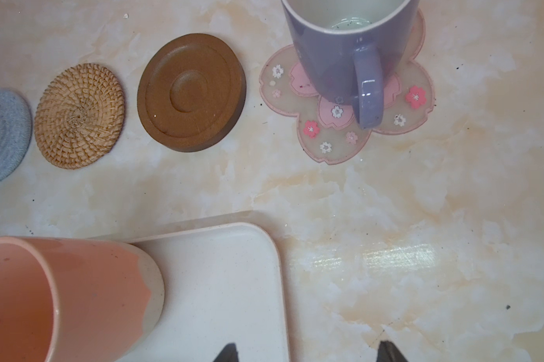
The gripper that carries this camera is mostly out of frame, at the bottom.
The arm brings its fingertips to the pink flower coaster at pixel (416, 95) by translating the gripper 9.2 centimeters right, 7.1 centimeters up and 17.8 centimeters forward.
